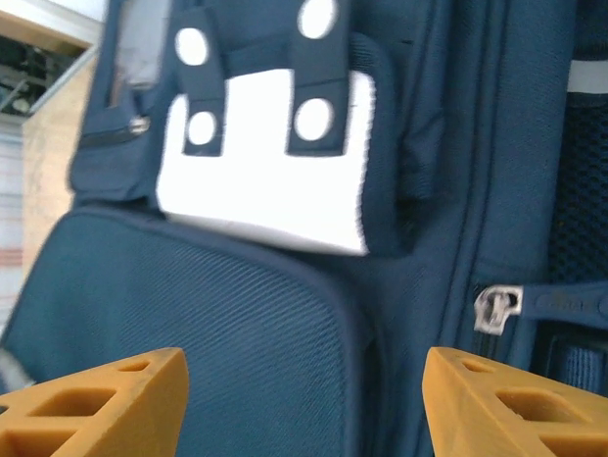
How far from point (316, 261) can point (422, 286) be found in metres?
0.037

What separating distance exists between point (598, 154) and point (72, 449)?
146mm

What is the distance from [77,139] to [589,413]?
0.313 m

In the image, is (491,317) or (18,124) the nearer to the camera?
(491,317)

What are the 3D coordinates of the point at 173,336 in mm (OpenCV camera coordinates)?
(-55, 46, 163)

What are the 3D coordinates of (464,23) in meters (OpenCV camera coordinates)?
(0.049, -0.063, 0.117)

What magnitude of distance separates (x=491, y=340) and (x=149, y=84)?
0.704 feet

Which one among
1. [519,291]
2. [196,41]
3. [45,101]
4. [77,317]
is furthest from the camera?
[45,101]

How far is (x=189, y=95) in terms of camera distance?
0.165 metres

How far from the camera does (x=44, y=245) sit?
259 millimetres

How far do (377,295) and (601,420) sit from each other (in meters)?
0.071

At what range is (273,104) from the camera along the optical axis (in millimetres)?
141

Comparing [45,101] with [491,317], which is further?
[45,101]

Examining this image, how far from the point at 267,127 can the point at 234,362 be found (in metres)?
0.087

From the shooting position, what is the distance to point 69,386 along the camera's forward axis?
0.237 ft

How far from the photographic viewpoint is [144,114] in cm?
21.4

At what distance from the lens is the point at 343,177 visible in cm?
12.1

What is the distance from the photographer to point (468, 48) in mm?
117

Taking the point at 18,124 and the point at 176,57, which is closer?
the point at 176,57

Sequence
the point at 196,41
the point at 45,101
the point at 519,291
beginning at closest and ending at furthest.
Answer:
the point at 519,291
the point at 196,41
the point at 45,101

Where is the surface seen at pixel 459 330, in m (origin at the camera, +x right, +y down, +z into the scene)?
(0.048, 0.031, 0.119)

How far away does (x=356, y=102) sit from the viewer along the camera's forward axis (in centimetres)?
11.9

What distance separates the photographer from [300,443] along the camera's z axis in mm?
122
